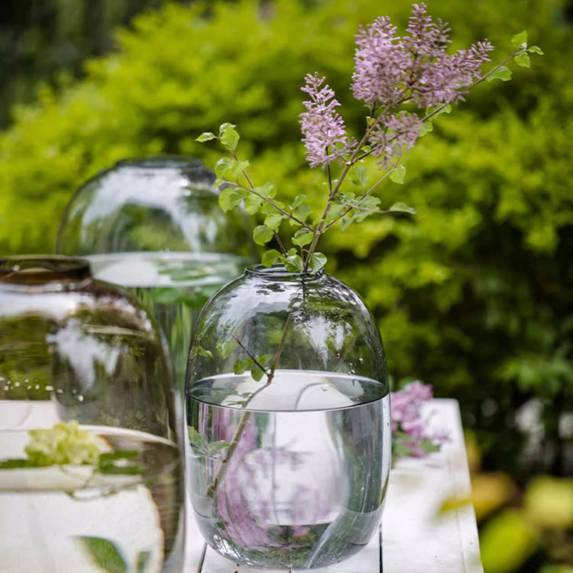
### From this photo, how wide is the purple lilac flower cluster at (322, 124)? I need it in centimeters. Round it. Digits only.
3

### In person, which is bigger, the clear glass vase at (286, 420) or the purple lilac flower cluster at (322, 124)?
clear glass vase

### will need to grip the tall glass vase in background at (159, 239), how wide is it
I need it in centimeters. Round it. Digits only.
19

### How far do you reckon the purple lilac flower cluster at (322, 124) is from the thin woody stem at (248, 415)? I need it in centimeters. Round it. Digits only.
24

